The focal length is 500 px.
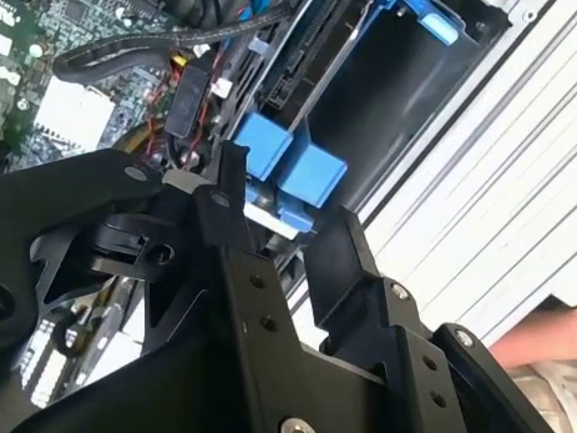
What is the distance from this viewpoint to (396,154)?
0.755 ft

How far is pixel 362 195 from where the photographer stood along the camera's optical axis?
23.9 centimetres

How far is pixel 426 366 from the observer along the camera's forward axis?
0.095 metres

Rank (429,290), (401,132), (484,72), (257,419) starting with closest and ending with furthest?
1. (257,419)
2. (484,72)
3. (401,132)
4. (429,290)

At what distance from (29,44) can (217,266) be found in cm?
30.5

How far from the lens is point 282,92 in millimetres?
214

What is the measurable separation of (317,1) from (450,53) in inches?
2.66

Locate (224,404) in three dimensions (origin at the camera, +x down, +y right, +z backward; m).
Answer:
(0.027, -0.009, -0.072)

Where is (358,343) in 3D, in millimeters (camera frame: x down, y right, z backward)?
(29, 16, -114)

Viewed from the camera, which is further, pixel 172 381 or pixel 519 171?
pixel 519 171

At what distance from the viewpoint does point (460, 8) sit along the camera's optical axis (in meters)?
0.197

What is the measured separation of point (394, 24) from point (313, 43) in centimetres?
12.2

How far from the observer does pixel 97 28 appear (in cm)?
31.7

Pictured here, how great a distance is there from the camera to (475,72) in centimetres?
19.8

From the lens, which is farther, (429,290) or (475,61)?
(429,290)

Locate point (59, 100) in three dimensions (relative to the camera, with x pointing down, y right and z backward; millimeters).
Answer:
(-81, -160, -335)

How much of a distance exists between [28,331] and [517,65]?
37.6 centimetres

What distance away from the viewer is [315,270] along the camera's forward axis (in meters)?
0.150

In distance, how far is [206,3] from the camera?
0.317m

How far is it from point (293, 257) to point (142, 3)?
0.189 m

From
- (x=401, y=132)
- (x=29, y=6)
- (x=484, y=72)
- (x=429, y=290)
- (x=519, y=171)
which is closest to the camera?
(x=484, y=72)

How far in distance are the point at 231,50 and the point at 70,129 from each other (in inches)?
5.92

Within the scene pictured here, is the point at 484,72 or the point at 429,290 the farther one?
the point at 429,290
